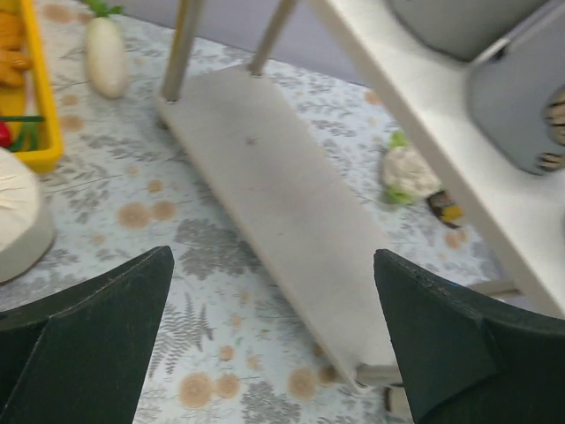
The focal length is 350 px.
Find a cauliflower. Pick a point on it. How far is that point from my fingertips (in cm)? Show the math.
Where the fingertips would meet: at (272, 257), depth ≈ 14.9 cm
Cauliflower: at (409, 178), depth ≈ 64.2 cm
Forward = object depth - fingertip depth = 64.2 - 14.9 = 49.3 cm
Right of the fingertips ≈ 25.0 cm
Down from the fingertips ≈ -8.6 cm
Straight-line distance = √(forward² + right² + down²) = √(49.3² + 25.0² + (-8.6)²) = 55.9 cm
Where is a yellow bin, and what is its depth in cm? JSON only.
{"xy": [41, 159], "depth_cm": 39.1}
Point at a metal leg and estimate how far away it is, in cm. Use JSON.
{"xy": [189, 26], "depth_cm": 37.6}
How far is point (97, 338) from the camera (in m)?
0.089
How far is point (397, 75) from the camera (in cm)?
22.6
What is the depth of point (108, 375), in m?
0.095
